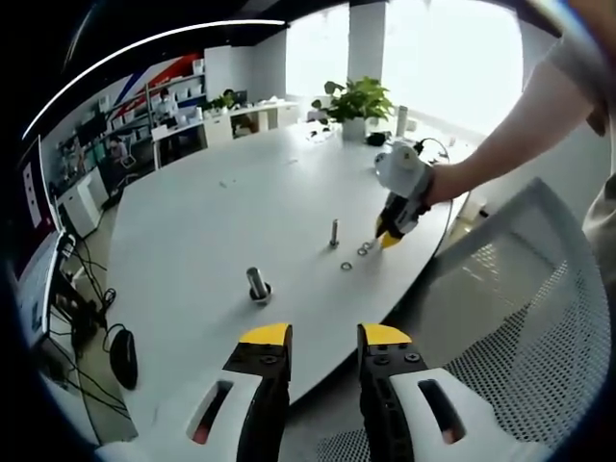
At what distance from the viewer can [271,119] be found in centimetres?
302.3

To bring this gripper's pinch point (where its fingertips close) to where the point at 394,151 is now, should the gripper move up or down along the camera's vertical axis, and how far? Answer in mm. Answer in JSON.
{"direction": "up", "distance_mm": 162}

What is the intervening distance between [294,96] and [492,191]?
3.823 metres

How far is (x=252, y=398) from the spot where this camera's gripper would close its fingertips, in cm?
7.8

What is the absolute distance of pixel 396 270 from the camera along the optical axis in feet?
1.127

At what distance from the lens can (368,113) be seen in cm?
84.8

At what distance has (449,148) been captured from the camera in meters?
1.072

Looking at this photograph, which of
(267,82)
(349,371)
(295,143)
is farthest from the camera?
(267,82)

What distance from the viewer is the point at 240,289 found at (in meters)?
0.310

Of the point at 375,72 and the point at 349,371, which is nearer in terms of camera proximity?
the point at 349,371

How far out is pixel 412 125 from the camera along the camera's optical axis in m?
1.298

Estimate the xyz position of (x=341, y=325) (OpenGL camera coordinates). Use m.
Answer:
(0.027, -0.130, -0.269)

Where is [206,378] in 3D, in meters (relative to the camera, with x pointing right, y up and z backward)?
(-0.157, -0.196, -0.191)

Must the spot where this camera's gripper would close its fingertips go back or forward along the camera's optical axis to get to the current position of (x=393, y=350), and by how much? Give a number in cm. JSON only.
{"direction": "back", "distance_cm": 4.8}

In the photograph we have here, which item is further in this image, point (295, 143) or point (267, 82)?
point (267, 82)

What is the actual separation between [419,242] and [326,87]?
871 millimetres

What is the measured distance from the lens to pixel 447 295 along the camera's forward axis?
29.8 centimetres

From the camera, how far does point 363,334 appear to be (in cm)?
9.5

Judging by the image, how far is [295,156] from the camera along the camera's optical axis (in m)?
0.761

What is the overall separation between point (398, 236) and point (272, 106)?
10.974ft

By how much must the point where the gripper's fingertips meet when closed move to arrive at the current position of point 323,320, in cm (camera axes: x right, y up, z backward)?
(0.5, -7.4, -15.0)

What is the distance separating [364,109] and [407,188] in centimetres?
77.3

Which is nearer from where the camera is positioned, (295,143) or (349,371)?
(349,371)

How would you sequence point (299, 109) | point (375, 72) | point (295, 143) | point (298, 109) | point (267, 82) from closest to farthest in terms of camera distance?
point (295, 143), point (375, 72), point (298, 109), point (299, 109), point (267, 82)

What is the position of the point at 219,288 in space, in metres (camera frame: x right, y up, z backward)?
(-0.175, -0.092, -0.308)

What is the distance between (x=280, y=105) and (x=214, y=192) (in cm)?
298.7

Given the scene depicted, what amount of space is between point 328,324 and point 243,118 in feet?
14.001
